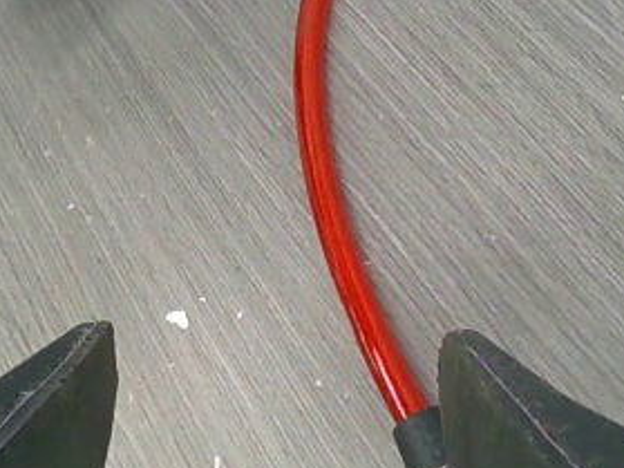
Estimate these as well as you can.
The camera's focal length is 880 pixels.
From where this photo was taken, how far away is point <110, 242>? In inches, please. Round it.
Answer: roughly 15 in
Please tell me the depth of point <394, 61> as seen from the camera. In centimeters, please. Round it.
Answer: roughly 38 cm
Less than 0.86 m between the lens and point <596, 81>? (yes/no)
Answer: yes
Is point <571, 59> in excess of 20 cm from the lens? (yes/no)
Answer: yes
